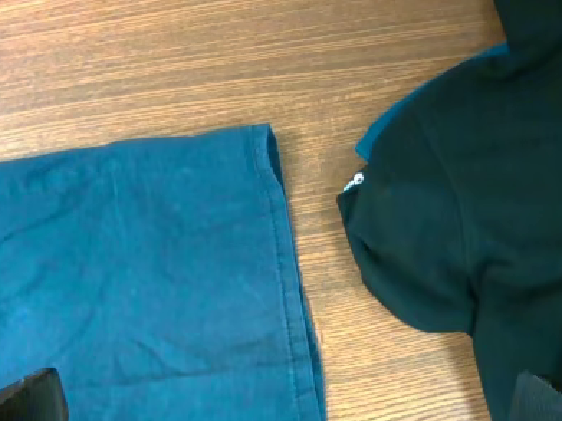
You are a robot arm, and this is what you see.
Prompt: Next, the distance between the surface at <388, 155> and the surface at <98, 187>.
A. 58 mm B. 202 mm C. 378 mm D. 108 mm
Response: B.

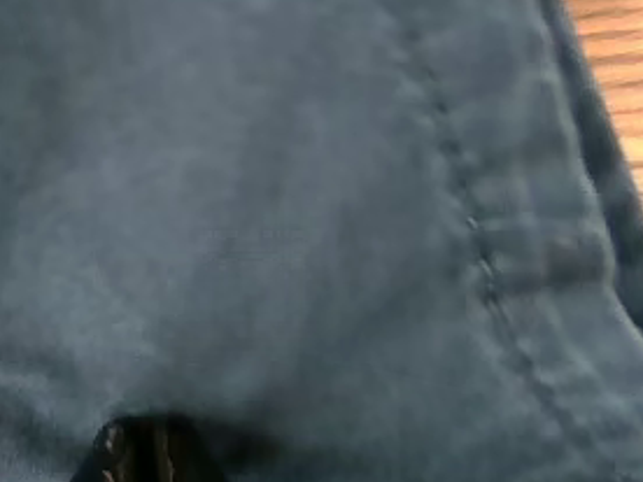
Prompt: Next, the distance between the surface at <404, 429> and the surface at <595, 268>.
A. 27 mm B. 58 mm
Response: A.

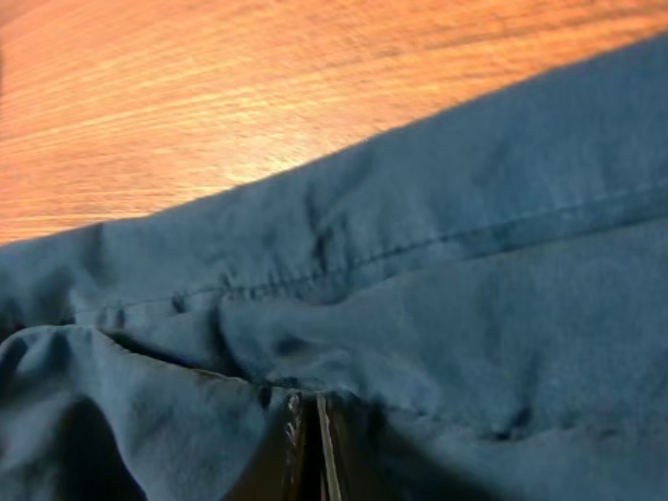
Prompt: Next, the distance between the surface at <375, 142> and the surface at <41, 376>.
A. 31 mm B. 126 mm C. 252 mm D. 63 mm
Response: B.

